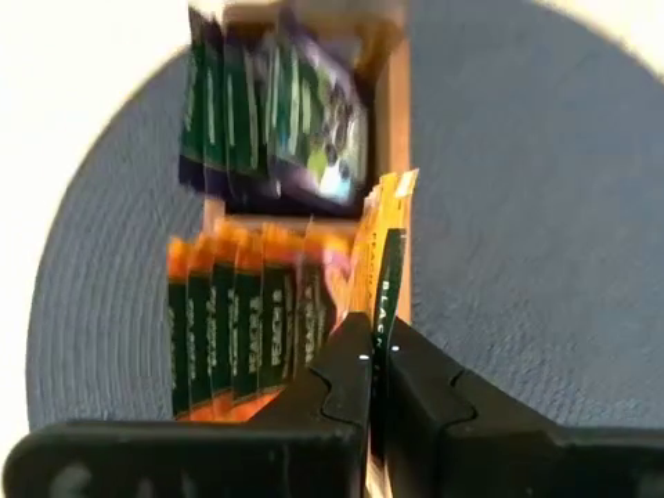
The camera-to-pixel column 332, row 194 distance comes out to 174 mm.
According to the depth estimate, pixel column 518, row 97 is 247 mm from the camera.
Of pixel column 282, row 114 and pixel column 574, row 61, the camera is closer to pixel column 282, row 114.
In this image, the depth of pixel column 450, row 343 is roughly 224 mm.
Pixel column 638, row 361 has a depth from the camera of 234 mm.
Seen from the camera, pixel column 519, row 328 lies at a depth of 230 mm.
